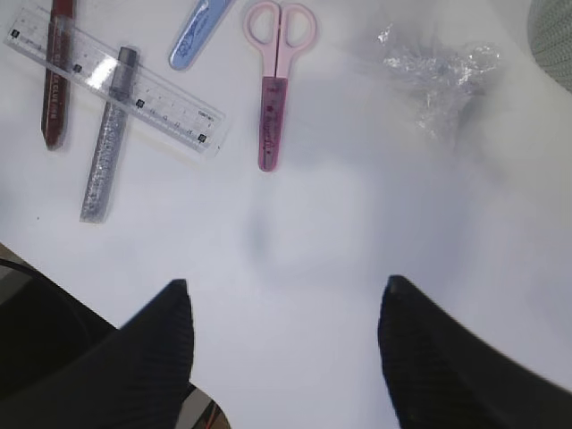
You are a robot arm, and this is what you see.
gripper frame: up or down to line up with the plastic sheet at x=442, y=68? up
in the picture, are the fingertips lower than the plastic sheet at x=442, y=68 yes
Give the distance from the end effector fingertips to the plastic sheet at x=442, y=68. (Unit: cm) 26.3
